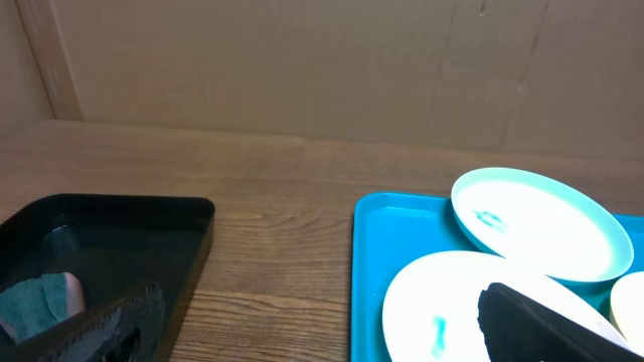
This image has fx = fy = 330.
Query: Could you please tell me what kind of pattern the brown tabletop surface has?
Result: Wood grain
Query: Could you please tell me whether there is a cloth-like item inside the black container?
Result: Yes, there is.
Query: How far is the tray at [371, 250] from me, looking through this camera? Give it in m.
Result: 0.354 m
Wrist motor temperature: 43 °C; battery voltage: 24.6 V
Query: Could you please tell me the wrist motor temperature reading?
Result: 43 °C
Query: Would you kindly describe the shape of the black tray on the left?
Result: It looks rectangular with rounded corners and raised sides.
